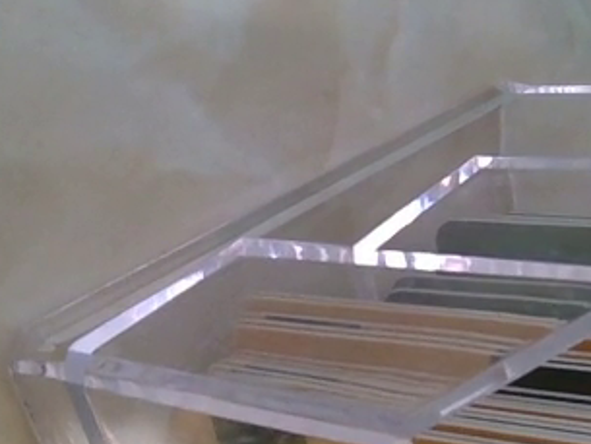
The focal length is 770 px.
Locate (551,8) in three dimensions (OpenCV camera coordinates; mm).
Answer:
(46, -38, 143)

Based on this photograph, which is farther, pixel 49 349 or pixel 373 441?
pixel 49 349

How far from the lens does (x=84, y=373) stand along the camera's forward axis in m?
0.087

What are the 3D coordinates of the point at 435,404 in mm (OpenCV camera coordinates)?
(13, 17, 69)

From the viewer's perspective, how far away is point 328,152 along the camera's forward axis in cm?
11.5

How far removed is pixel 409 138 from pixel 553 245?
3.8cm

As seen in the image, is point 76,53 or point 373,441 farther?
point 76,53

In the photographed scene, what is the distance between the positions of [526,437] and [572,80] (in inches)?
3.80

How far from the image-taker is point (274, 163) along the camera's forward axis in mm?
108

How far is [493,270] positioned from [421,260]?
0.011 metres

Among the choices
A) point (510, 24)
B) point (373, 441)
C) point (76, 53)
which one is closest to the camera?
point (373, 441)

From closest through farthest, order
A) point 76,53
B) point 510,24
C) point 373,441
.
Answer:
point 373,441
point 76,53
point 510,24

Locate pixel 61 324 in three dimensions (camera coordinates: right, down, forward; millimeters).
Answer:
(-29, 13, 92)

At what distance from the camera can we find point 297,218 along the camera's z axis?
0.112m

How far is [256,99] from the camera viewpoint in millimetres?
104

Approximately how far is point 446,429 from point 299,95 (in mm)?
53

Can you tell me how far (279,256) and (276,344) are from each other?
18mm

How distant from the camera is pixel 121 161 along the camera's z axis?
9.3cm

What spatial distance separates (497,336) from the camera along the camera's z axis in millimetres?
78

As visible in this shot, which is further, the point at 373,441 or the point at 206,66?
the point at 206,66

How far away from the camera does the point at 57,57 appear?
0.282ft

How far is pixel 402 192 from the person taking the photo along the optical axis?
12.2cm

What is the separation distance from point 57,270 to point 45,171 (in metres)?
0.012
